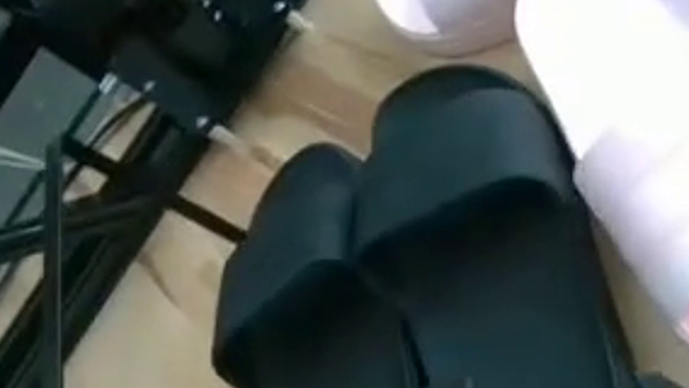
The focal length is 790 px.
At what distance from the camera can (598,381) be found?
0.889 feet

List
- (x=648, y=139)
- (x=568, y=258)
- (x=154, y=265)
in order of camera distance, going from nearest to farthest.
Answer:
(x=648, y=139)
(x=568, y=258)
(x=154, y=265)

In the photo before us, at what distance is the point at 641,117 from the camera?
10.45 inches

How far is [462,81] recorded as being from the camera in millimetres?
381

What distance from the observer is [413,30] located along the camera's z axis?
0.508 m

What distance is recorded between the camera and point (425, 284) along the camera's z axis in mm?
339

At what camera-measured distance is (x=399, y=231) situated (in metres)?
0.321

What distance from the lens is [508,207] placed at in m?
0.314

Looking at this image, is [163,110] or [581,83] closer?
[581,83]

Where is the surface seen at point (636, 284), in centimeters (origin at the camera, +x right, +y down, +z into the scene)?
(11.9, 3.6, 30.3)

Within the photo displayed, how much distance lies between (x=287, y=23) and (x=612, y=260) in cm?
40.2

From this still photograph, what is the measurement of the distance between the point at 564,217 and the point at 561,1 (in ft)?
0.383

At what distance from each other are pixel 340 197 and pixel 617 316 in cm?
13.7

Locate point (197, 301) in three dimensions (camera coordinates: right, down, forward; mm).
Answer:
(-101, 78, 580)

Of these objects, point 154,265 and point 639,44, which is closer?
point 639,44

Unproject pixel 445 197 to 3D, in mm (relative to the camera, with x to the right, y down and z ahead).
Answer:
(41, 2, 310)

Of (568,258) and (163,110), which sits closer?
(568,258)

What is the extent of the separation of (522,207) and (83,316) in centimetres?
44.9

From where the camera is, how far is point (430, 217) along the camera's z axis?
31.5 centimetres

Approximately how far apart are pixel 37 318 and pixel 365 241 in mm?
443

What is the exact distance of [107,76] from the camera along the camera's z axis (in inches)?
30.10

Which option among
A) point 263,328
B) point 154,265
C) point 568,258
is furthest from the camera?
point 154,265

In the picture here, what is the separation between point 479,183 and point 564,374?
8.1 centimetres
